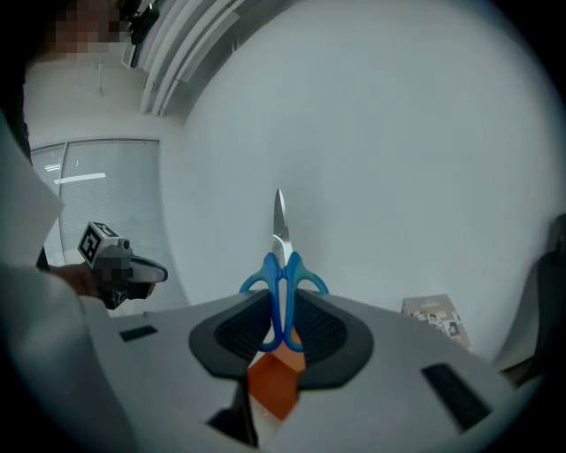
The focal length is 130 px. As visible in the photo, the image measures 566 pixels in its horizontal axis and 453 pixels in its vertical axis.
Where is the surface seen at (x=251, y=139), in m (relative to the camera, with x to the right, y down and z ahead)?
(-0.164, -0.437, 0.606)

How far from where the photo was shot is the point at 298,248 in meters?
0.567

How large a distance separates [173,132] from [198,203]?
100.0cm

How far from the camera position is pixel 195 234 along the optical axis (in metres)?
1.058

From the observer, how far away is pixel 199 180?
968mm

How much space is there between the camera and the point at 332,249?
1.564 ft

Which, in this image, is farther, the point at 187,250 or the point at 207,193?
the point at 187,250

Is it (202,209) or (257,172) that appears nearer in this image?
(257,172)

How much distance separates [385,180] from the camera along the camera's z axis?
1.093 ft

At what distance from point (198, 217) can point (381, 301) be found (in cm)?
130.1

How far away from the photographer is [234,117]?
0.652 m

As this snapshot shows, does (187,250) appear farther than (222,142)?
Yes

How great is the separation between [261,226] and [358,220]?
0.444 metres

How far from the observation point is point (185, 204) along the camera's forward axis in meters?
1.100

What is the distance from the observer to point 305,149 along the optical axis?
46.3 cm

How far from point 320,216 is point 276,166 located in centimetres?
28.8

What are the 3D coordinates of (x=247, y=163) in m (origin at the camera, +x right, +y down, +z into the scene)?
(-0.190, -0.321, 0.648)
